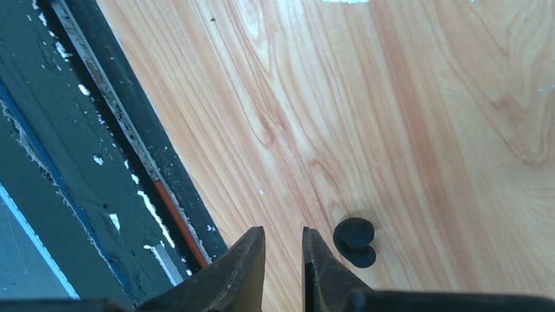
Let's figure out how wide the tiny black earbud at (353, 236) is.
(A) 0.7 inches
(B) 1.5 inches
(A) 0.7 inches
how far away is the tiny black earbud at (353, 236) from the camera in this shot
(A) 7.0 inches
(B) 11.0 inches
(A) 7.0 inches
